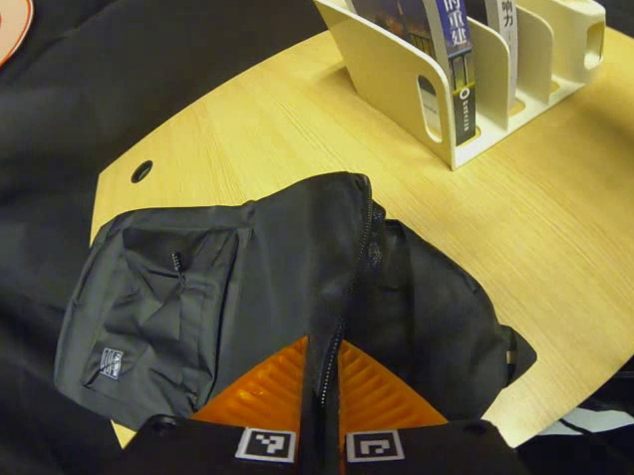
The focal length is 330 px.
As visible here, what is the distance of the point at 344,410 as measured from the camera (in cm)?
8.7

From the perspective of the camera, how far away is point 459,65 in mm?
234

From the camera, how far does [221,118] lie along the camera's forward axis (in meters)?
0.54

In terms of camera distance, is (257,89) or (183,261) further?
(257,89)

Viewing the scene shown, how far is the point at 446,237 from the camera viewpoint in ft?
0.93

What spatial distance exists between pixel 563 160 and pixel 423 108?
0.580ft

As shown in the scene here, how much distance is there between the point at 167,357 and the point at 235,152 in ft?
1.13

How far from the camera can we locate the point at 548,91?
28.2 cm

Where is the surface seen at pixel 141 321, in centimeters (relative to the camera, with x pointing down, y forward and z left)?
(10.0, 28.4, 18.1)

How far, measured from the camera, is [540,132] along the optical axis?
0.966ft

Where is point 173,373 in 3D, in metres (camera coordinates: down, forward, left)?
(0.150, 0.258, 0.136)

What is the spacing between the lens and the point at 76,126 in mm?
460

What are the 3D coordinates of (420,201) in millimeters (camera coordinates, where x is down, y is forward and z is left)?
(-41, 312, -106)

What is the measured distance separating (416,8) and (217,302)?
1.154 feet

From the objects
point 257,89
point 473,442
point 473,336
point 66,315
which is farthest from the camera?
point 257,89

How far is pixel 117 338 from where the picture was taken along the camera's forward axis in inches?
10.99

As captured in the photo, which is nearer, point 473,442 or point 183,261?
point 473,442

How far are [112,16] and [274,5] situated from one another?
0.30m

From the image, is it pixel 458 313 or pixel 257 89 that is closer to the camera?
pixel 458 313

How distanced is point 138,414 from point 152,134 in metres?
0.63

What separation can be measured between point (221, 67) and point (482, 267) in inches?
23.37

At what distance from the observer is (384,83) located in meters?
0.32

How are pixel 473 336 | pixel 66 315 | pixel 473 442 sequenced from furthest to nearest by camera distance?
pixel 66 315 > pixel 473 336 > pixel 473 442
